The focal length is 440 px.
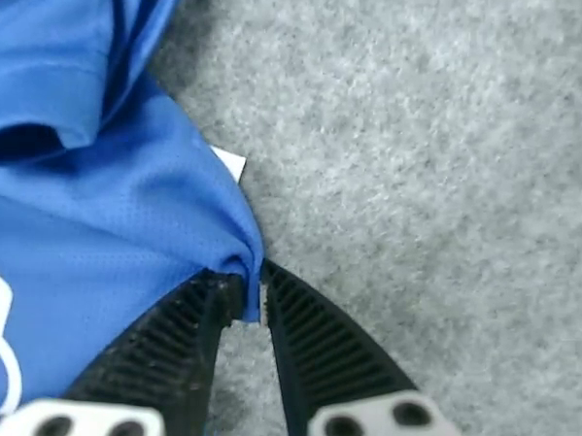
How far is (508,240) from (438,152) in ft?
0.111

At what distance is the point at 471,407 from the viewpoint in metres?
0.145

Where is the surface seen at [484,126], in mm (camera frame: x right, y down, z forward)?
(51, -24, 119)

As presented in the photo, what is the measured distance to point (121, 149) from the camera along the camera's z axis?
0.352ft

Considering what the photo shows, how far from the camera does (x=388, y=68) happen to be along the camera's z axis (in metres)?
0.114

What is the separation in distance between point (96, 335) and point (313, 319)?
2.58 inches

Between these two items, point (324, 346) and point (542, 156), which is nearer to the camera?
point (324, 346)

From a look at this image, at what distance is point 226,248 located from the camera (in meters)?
0.116

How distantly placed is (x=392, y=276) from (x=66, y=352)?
0.097 m

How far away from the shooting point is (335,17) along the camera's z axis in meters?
0.110

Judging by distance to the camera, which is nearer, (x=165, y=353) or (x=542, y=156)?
(x=165, y=353)

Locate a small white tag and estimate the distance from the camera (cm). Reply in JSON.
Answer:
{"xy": [229, 162], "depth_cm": 11.9}

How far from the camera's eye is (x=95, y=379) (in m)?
0.083

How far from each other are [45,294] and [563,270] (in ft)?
0.486

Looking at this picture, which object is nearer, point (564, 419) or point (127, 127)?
point (127, 127)

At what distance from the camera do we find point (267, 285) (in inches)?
4.54

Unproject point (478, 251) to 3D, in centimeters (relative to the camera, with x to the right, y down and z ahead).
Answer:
(5.4, 1.0, 13.0)

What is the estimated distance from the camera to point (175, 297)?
107 millimetres
